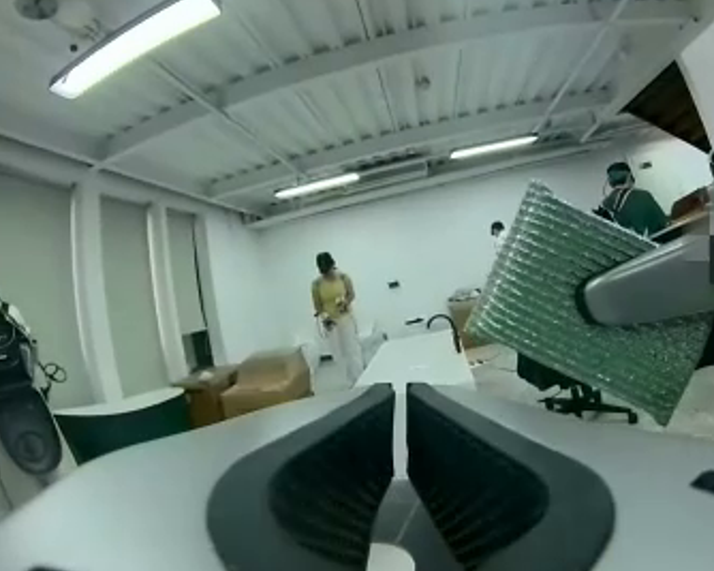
> Along the viewing direction, how far away is pixel (477,364)? Tell me briefly.
Its depth is about 4.01 meters.
> How far does pixel (287,52) lie from the point of view of this shot? Tell me briefly.
Roughly 1.95 meters from the viewpoint.
> Of the two, pixel (174,291) and pixel (240,407), which one is farther back? Tell me briefly.
Pixel (174,291) lies farther out.
> Please tell me the depth of pixel (206,221) as seen from the camera. Tell me briefly.
Roughly 4.41 meters from the viewpoint.
> Say the depth of pixel (308,88). Tell me briefly.
Around 2.45 meters.
> Depth reading at pixel (398,300)? Tell me briefly.
The depth is 4.80 meters.
> Estimate the true distance between pixel (174,291) and pixel (287,52). Tell me briefly.
My estimate is 3.08 meters.
> Work out how far pixel (398,300) is from pixel (240,407). Tell me briefly.
Straight line: 2.70 meters.
